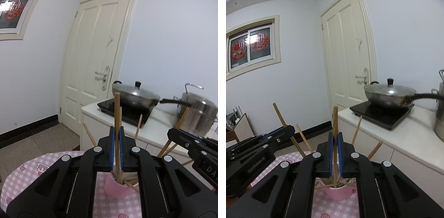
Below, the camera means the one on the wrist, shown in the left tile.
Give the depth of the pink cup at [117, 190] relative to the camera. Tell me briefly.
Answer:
Around 18.6 cm.
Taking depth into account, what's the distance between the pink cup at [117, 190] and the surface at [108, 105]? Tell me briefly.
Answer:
roughly 44.6 cm
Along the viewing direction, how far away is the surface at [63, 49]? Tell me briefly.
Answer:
Estimated at 125.9 cm.
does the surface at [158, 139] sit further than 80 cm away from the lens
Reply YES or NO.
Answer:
NO
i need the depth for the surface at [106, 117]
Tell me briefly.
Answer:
Approximately 53.9 cm.
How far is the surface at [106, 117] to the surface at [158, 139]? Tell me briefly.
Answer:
Best guess: 27.5 cm.
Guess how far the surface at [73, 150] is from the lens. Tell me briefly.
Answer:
About 119.5 cm from the camera.
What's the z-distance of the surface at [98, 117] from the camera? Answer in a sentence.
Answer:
Its depth is about 52.9 cm.
